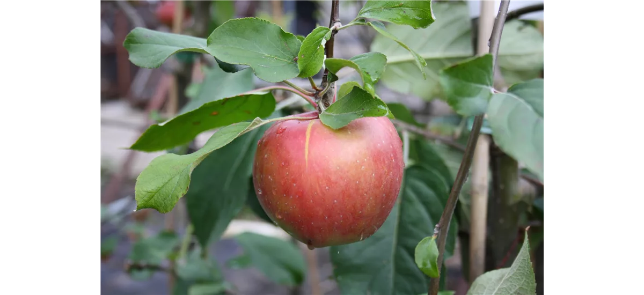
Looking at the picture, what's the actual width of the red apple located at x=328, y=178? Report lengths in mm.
Approximately 71 mm.
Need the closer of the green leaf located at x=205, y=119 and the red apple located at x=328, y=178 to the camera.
The red apple.
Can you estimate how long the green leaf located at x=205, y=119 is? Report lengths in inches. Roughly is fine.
Approximately 3 in.
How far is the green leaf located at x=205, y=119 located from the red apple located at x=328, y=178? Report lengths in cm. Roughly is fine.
Approximately 9 cm.
